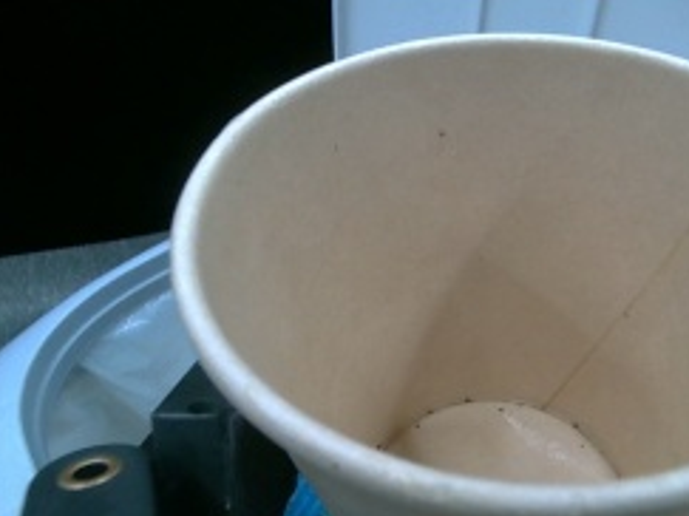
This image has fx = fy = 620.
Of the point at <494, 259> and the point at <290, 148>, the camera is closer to the point at <290, 148>.
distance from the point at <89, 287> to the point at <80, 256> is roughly 58.4 inches
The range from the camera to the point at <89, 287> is 7.4 inches.
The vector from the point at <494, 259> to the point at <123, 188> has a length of 55.5 inches.
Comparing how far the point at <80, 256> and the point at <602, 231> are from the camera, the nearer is the point at <602, 231>.
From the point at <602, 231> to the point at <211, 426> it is 2.8 inches.
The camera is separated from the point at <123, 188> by 56.4 inches.
